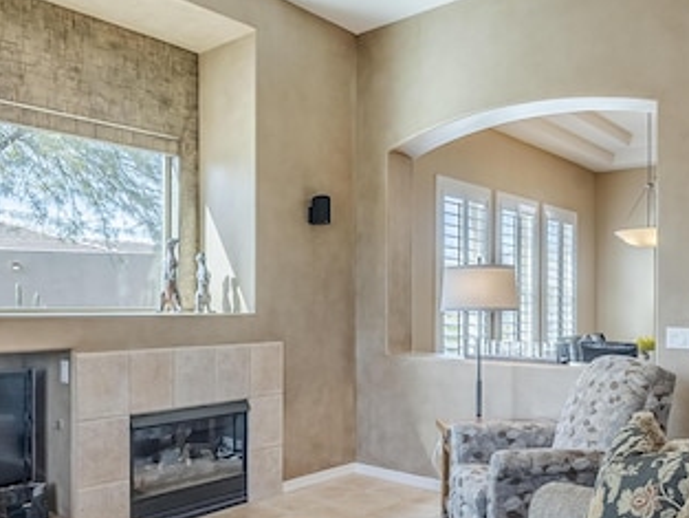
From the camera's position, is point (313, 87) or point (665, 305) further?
point (313, 87)

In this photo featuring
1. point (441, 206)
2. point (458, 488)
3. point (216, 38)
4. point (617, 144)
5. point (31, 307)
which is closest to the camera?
point (458, 488)

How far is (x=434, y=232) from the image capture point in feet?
21.3

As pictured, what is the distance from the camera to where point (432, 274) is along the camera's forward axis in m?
6.38

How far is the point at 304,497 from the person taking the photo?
478cm

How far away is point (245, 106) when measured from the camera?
500 cm

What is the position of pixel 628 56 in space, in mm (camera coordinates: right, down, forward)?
(1721, -1213, 4133)

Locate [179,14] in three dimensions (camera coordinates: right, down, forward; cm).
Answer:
(-110, -163, 472)

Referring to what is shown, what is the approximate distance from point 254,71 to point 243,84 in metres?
0.14

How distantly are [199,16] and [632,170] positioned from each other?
7092mm

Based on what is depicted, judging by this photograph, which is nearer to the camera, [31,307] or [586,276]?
[31,307]

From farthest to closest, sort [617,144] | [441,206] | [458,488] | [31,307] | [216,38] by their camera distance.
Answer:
[617,144]
[441,206]
[216,38]
[31,307]
[458,488]

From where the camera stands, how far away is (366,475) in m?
5.31

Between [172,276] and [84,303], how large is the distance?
0.60 meters

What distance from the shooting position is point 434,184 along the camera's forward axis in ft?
21.5

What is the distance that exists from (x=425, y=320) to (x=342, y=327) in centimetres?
111

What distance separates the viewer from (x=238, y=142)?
16.5 feet

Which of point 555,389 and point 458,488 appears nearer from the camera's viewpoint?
point 458,488

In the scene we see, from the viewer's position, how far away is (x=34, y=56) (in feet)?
14.6

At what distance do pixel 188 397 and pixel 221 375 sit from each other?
0.91 ft

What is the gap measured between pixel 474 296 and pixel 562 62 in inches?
63.1

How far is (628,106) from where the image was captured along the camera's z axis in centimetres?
424

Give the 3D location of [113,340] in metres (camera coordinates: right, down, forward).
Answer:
(-1.37, 0.49, 4.05)
